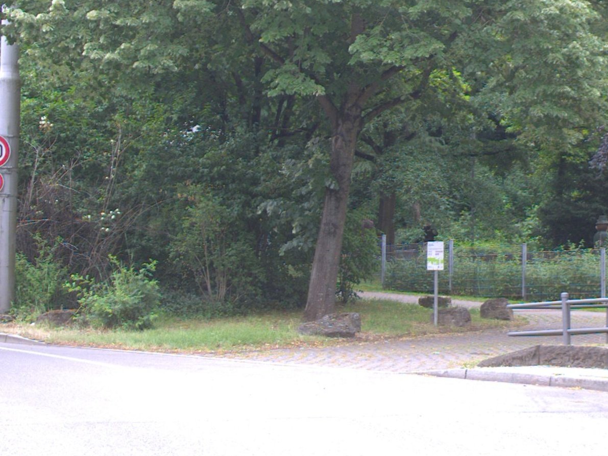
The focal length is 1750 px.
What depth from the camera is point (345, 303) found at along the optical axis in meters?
31.3

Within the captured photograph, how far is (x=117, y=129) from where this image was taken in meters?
34.5

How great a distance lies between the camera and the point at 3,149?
3057 cm

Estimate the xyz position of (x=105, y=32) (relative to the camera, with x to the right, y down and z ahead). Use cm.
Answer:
(-301, -294, 2674)

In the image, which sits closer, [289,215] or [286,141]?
[289,215]

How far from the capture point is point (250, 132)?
3646 centimetres

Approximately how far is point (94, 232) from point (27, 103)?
7075mm

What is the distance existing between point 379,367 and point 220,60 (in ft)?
37.0

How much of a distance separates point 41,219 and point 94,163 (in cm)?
224

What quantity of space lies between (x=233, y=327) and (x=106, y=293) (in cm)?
214

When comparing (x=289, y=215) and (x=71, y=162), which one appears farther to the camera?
(x=71, y=162)

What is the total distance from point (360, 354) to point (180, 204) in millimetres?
10254

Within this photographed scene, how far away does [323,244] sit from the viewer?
3156cm

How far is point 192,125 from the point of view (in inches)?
1392

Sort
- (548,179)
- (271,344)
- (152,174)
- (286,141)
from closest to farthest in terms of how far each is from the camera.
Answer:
(271,344) < (152,174) < (286,141) < (548,179)

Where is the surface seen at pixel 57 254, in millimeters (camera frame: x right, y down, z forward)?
(-5035, 540, 36058)

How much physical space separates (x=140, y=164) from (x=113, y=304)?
12.4m

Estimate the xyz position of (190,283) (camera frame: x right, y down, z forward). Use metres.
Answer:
(-2.23, 1.07, 34.37)

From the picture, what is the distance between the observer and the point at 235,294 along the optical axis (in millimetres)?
33088

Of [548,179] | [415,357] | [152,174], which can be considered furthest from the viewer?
[548,179]

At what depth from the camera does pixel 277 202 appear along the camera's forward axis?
33192mm

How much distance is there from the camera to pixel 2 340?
2784 centimetres

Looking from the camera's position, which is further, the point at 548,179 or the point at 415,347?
the point at 548,179
